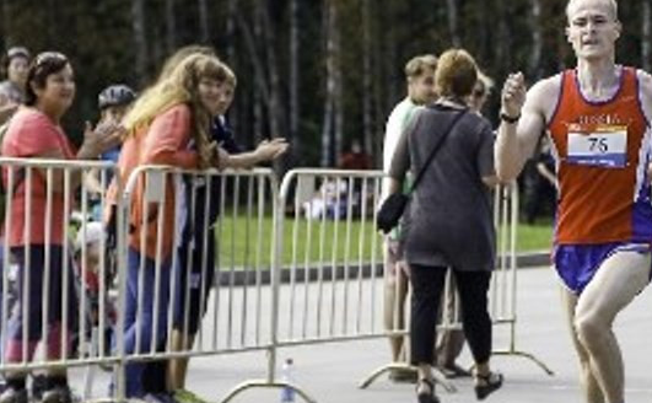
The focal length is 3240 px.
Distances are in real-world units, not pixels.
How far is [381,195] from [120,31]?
52813 millimetres

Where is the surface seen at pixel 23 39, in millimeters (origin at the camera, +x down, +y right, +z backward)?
(-3550, -6642, -71406)

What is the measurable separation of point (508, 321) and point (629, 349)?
125 cm

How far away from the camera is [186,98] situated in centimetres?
1715

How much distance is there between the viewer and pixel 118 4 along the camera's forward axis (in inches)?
2835

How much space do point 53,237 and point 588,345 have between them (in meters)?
4.21

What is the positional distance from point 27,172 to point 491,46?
50.9m

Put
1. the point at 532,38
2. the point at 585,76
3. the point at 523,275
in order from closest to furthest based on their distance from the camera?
the point at 585,76, the point at 523,275, the point at 532,38

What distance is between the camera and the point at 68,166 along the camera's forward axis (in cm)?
1637

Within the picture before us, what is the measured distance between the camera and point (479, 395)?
18188mm

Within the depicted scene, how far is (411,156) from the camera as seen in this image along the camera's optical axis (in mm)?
18124

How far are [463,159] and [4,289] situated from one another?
3185mm

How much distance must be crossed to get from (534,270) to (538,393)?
16.8 m

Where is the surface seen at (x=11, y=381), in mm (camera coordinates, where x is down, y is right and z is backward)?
(893, -1560, -16103)

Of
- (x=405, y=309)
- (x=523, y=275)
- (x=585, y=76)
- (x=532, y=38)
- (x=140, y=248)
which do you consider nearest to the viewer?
(x=585, y=76)

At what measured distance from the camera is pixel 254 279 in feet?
65.3

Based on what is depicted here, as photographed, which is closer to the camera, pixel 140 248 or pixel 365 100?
pixel 140 248

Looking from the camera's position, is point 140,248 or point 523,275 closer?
point 140,248

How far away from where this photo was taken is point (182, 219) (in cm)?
1710

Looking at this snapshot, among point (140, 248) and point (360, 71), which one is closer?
point (140, 248)

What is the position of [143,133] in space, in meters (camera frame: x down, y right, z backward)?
(-0.36, -0.97, -17.23)

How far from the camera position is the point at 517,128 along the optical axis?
12.8 meters

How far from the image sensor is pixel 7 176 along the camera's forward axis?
52.9ft
